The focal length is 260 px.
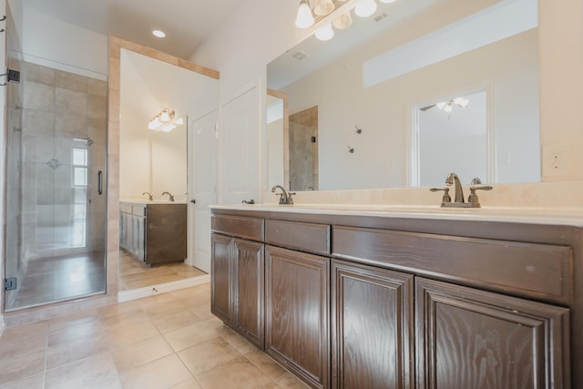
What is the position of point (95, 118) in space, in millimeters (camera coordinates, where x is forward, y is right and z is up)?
(2674, -1987, 765)

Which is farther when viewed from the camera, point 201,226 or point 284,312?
point 201,226

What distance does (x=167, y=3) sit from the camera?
2.76 meters

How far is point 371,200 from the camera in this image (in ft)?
5.22

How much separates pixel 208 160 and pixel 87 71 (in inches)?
58.6

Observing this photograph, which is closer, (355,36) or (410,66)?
(410,66)

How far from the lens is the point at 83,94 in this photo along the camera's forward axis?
8.93 ft

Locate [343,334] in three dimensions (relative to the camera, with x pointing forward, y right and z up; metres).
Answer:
(1.08, 0.21, -0.57)

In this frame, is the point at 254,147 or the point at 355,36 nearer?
the point at 355,36

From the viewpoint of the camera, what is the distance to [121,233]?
2.61 metres

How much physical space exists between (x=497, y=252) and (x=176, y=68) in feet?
11.1

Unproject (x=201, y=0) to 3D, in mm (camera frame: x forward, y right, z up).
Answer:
(2734, -929, 2008)

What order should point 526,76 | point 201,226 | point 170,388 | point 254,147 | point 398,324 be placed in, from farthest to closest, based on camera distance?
point 201,226 → point 254,147 → point 170,388 → point 526,76 → point 398,324

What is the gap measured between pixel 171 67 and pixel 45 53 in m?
1.43

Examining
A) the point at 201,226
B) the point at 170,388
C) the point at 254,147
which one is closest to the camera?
the point at 170,388

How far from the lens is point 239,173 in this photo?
2.76 metres

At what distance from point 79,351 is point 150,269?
5.16ft

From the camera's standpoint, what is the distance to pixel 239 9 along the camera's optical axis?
2805 millimetres

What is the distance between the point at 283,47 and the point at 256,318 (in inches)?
82.3

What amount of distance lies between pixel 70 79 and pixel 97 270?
2000 millimetres

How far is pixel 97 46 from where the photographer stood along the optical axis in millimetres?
3287

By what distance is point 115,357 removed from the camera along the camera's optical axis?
1599 millimetres

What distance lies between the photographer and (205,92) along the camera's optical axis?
3225mm
